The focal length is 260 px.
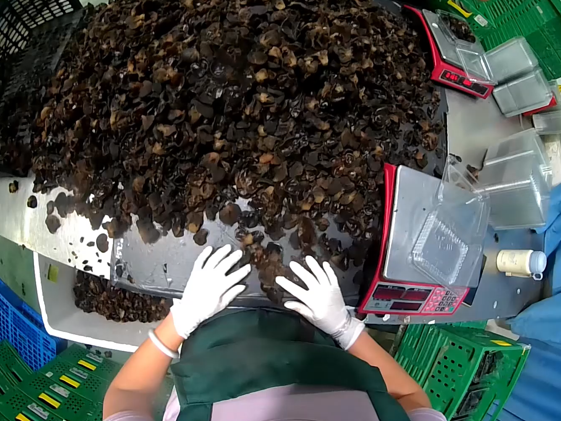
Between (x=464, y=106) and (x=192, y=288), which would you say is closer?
(x=192, y=288)

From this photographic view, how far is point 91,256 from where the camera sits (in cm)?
45.0

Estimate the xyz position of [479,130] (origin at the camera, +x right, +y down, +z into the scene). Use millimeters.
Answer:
(729, -306, 711)

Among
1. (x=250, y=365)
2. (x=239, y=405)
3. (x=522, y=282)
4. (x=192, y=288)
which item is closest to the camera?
(x=239, y=405)

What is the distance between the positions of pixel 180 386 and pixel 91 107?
49.9 cm

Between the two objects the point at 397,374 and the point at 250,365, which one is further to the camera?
the point at 397,374

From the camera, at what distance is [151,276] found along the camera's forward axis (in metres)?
0.471

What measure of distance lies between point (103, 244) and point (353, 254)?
1.773 ft

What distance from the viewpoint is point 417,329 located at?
2.421 feet

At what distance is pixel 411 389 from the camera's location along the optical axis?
0.328 meters

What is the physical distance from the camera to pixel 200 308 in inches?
16.63

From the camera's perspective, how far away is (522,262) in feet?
1.688

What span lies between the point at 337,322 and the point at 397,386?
0.168 m

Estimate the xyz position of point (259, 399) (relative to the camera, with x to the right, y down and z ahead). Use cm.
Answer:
(-2.1, 17.3, 19.2)

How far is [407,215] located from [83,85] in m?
0.707

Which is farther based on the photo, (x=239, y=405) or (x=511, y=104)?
(x=511, y=104)

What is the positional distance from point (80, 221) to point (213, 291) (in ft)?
1.141

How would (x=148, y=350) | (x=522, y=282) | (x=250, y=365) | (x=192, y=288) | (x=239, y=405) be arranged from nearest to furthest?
(x=239, y=405) → (x=250, y=365) → (x=148, y=350) → (x=192, y=288) → (x=522, y=282)

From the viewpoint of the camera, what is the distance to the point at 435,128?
0.603m

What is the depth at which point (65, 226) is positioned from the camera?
17.41 inches

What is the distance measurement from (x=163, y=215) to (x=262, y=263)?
0.216 metres

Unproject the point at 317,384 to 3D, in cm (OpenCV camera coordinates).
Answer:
(3.6, 17.1, 21.2)

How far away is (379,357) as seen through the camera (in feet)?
1.276
